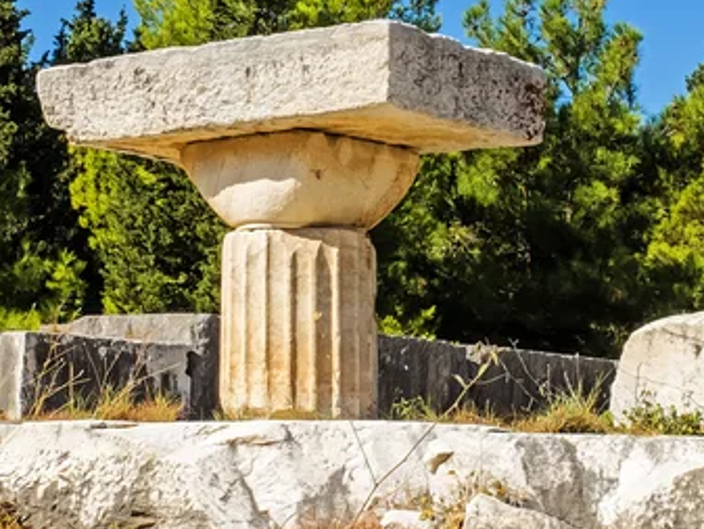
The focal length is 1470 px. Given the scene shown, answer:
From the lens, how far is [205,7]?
80.4 ft

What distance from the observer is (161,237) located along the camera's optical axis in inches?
944

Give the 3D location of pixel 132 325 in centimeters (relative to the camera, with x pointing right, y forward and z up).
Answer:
(-161, 1080, -45)

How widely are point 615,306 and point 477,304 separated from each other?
2.24 meters

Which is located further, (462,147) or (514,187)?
(514,187)

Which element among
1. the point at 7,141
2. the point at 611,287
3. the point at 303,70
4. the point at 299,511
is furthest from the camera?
the point at 7,141

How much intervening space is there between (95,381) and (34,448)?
3.23 meters

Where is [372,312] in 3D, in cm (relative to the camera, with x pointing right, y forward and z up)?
(10, 691, -23)

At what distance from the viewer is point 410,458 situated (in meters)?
4.46

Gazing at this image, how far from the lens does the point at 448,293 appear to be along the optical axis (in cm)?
2424

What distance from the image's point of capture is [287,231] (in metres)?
6.56

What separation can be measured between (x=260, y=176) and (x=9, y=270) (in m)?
21.9

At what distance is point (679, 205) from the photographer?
106 feet

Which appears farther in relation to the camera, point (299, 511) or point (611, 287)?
point (611, 287)

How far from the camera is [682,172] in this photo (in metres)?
27.4

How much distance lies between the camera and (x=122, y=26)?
35.1m

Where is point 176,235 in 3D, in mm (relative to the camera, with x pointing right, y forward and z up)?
(-2868, 23982, 479)

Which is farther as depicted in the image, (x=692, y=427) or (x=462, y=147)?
(x=462, y=147)

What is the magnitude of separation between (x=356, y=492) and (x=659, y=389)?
1.64 m

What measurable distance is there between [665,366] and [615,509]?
1719 millimetres

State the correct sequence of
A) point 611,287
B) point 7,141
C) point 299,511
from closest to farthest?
1. point 299,511
2. point 611,287
3. point 7,141

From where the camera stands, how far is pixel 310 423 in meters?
4.64

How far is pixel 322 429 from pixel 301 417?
4.35ft
